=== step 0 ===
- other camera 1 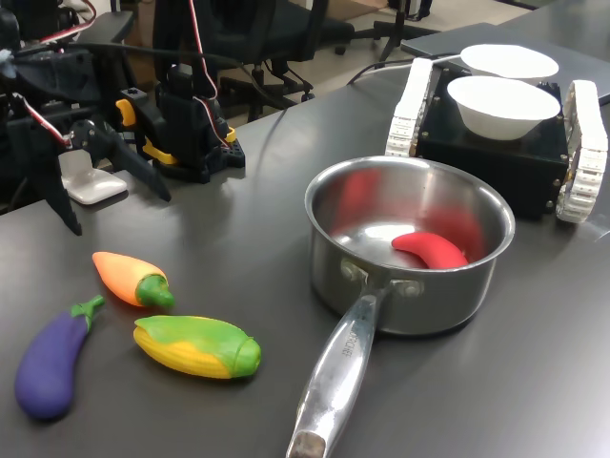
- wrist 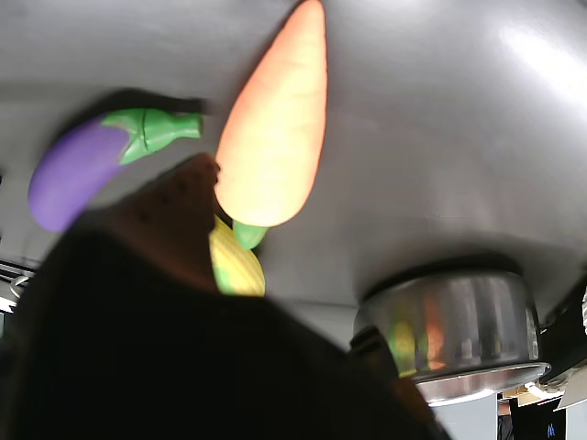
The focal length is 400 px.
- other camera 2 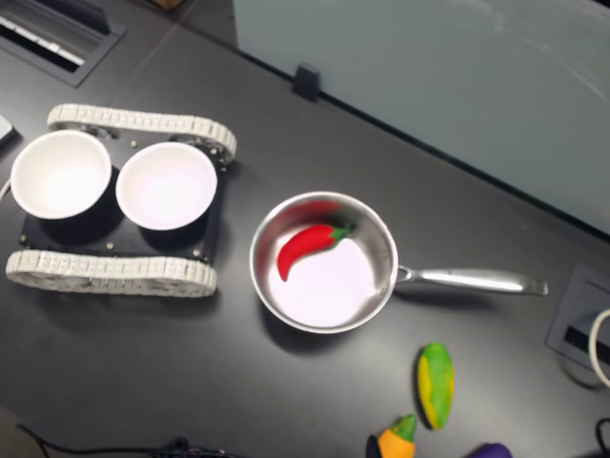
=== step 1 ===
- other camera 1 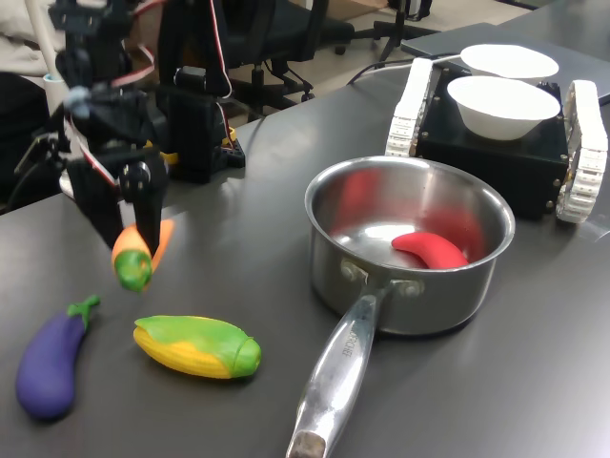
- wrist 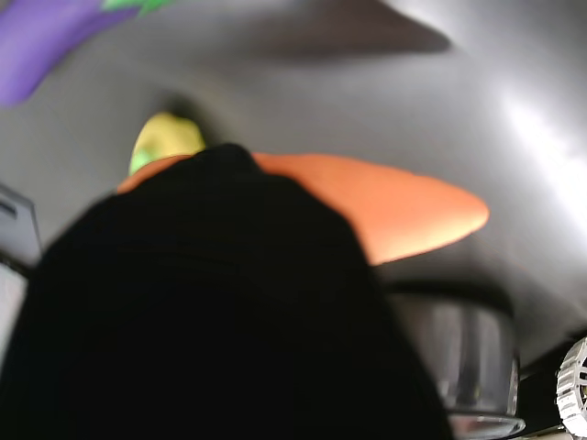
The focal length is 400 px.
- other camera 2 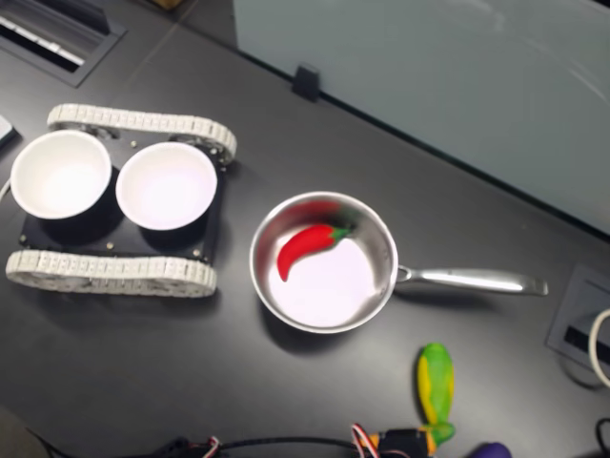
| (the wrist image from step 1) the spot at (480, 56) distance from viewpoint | 12.1 cm |
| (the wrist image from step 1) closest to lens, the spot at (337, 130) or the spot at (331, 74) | The spot at (331, 74) |
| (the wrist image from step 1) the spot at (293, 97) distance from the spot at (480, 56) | 7.9 cm |
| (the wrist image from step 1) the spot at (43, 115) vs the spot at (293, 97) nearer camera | The spot at (293, 97) |
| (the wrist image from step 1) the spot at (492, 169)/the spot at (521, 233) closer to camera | The spot at (492, 169) |
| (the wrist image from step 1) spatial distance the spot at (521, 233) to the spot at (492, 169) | 5.9 cm |
